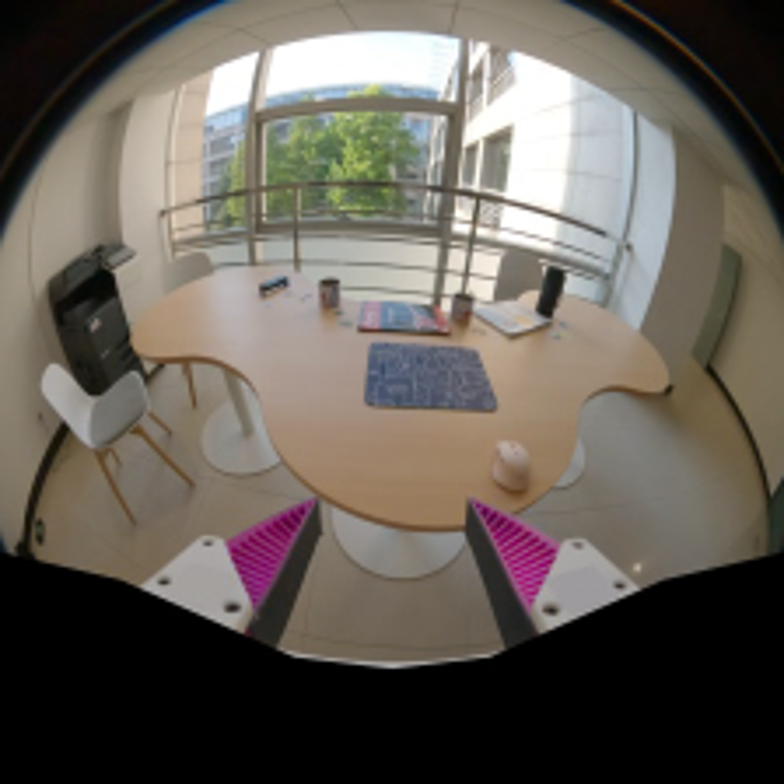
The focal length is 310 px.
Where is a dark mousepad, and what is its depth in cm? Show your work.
Pixel: (432, 376)
Endpoints: (365, 374), (488, 379)
Apparent span = √((488 − 365)² + (379 − 374)²) = 123 px
Real span ≈ 30.7 cm
Distance from the camera = focal length × real span / apparent span = 310 × 30.7 / 123 = 77.4 cm
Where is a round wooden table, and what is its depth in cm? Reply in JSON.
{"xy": [299, 404], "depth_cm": 64.5}
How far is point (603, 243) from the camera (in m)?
1.929
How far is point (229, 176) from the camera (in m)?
1.788
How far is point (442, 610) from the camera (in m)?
0.937
